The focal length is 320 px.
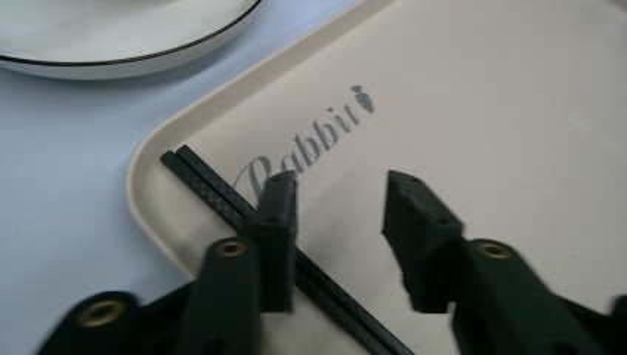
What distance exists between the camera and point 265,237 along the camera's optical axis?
7.4cm

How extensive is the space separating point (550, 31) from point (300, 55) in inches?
7.76

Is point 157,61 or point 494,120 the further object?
point 494,120

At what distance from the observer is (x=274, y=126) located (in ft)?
0.55

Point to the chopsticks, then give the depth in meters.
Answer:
(213,191), 0.143 meters

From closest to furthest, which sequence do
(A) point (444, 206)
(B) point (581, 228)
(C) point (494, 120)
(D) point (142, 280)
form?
(A) point (444, 206) → (D) point (142, 280) → (B) point (581, 228) → (C) point (494, 120)

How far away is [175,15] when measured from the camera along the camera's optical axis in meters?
0.18

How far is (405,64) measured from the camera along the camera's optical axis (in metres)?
0.20

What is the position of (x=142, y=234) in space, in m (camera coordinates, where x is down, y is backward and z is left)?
(0.024, -0.134, 0.072)

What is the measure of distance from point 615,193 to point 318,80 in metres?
0.18

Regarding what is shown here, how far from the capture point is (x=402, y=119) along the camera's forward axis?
181 millimetres

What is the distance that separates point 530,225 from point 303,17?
183mm

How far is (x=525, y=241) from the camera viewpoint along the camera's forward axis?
0.512 feet

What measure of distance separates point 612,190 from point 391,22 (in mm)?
165

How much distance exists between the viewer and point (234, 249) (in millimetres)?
71

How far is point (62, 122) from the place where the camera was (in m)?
0.15

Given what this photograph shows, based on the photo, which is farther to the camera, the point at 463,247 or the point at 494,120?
the point at 494,120

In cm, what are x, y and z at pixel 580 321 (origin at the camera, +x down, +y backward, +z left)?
(2.7, -6.0, -5.0)
